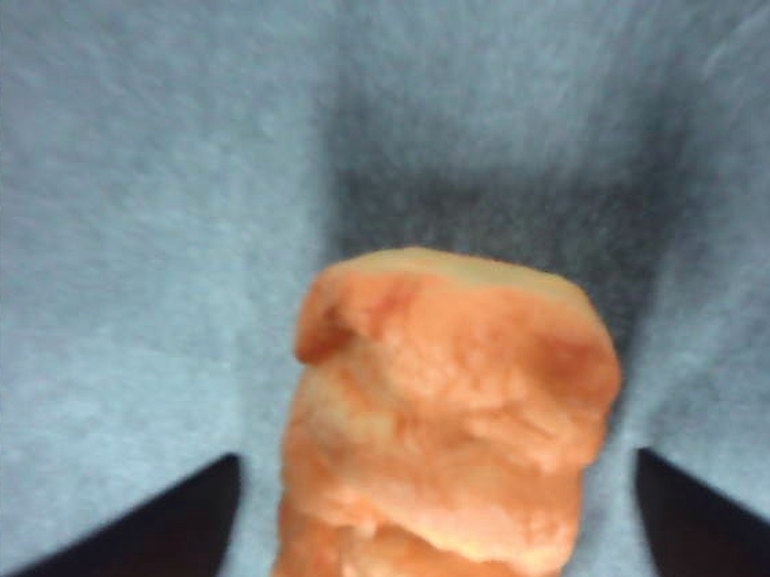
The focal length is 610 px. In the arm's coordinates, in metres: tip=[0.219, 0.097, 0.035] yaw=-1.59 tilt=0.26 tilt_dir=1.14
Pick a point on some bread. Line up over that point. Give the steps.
Bread: at (446, 474)
Spot straight below the gripper: (441, 469)
Gap right in the picture ≈ 0.008 m
Gap up in the picture ≈ 0.017 m
Picture right, in the arm's axes = (cos(yaw), sin(yaw)) = (cos(-1.59), sin(-1.59)) = (-0.019, -1.000)
Picture up, in the arm's axes = (-sin(yaw), cos(yaw)) = (1.000, -0.019)
Move = gap right · picture right + gap up · picture up = 0.008 · (-0.019, -1.000) + 0.017 · (1.000, -0.019) = (0.017, -0.008) m
New position = tip + move = (0.219, 0.097) + (0.017, -0.008) = (0.236, 0.089) m
Distance to move = √(0.017² + (-0.008)²) = 0.019 m
Lined up to begin with (within 0.02 m)? 0.019 < 0.02, so yes
